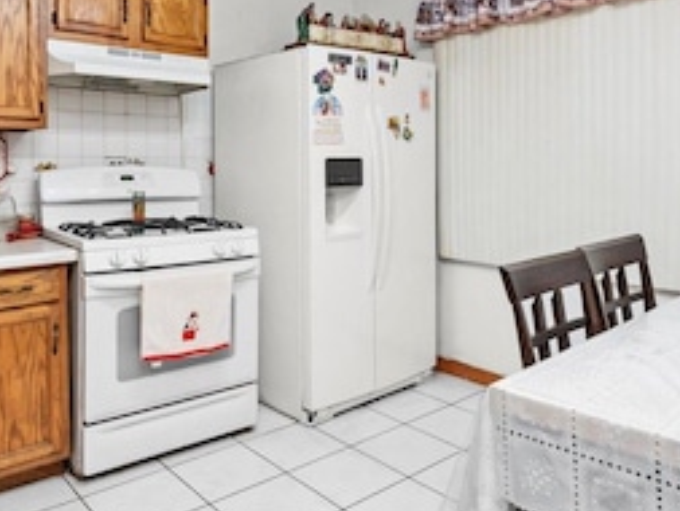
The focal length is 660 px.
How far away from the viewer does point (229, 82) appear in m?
3.37

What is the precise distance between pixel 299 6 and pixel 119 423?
8.65ft

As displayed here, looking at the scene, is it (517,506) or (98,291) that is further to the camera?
(98,291)

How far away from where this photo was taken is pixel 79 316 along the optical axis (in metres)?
2.60

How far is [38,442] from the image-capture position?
263 centimetres

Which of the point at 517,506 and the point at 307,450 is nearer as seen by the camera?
the point at 517,506

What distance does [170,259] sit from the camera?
8.94ft

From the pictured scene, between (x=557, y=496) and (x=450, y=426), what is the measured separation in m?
1.95

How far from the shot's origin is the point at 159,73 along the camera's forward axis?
2877 mm

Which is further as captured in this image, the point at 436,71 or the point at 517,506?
the point at 436,71

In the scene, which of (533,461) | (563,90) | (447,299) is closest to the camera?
(533,461)

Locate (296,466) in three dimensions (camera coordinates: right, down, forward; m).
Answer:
(-0.18, 0.81, 2.80)

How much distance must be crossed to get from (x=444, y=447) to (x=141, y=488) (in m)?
1.24

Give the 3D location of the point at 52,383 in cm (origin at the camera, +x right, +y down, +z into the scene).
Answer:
(-111, 46, 263)

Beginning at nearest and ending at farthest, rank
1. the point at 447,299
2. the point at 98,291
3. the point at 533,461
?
1. the point at 533,461
2. the point at 98,291
3. the point at 447,299

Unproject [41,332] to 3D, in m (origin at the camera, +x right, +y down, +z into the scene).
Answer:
(-1.14, 0.27, 2.57)

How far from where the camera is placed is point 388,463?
2823mm

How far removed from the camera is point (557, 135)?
3.12 m

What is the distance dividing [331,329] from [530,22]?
1779mm

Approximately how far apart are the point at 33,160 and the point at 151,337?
1118 millimetres

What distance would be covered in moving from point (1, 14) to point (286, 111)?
4.14 feet

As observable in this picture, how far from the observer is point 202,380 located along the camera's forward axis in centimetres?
289

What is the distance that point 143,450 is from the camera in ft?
9.06
